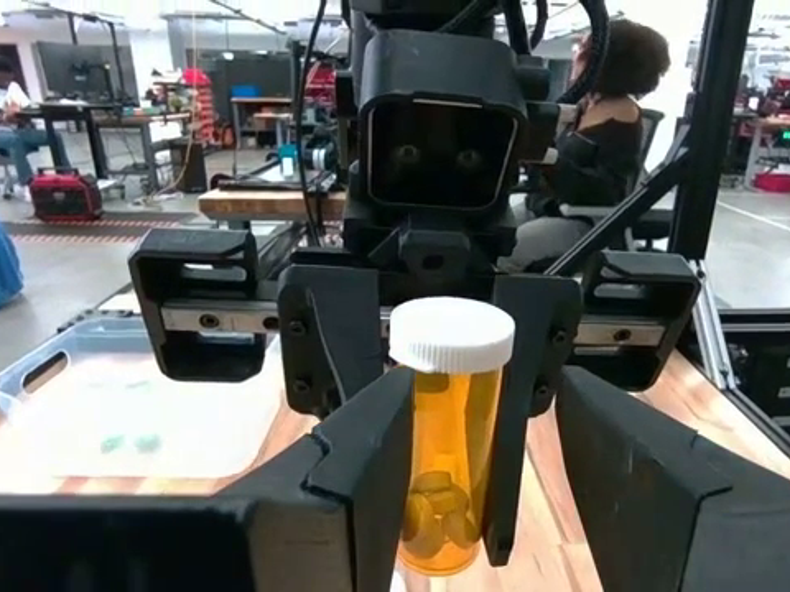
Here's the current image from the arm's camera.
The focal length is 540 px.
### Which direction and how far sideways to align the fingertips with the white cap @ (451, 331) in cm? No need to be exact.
left: 1 cm

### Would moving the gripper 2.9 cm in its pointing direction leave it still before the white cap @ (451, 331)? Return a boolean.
false

